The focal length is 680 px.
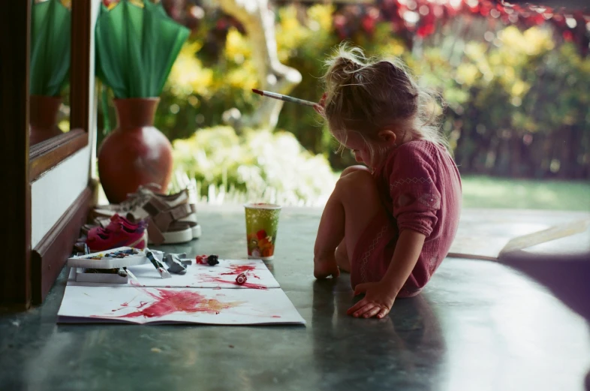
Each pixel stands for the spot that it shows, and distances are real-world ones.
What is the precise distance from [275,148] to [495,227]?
2.55 metres

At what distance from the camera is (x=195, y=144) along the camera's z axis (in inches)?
203

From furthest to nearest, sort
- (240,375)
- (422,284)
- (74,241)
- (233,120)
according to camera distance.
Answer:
(233,120) > (74,241) > (422,284) > (240,375)

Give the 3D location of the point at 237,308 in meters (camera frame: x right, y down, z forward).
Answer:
(-0.13, 0.25, 1.49)

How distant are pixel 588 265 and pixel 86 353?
165 cm

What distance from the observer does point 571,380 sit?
117 cm

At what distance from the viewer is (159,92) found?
9.78ft

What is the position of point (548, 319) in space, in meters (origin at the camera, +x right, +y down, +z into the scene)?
(0.59, 0.29, 1.56)

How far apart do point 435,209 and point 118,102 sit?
177 cm

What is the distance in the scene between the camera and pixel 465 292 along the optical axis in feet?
5.87

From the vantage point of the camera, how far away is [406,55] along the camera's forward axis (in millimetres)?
6375

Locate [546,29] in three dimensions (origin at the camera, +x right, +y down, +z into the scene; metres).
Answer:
(2.46, -1.62, 6.61)

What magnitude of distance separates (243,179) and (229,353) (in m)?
3.27

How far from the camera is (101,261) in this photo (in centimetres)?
166

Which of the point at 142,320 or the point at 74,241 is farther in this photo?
the point at 74,241

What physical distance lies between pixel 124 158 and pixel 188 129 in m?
3.37

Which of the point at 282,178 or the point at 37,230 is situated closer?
the point at 37,230

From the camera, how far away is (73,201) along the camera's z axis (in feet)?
7.24

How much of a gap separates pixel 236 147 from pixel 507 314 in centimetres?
361

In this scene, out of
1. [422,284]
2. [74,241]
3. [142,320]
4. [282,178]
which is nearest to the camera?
[142,320]

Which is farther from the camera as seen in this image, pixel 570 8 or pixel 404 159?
pixel 570 8

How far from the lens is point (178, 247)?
221cm

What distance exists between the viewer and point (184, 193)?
7.89 ft
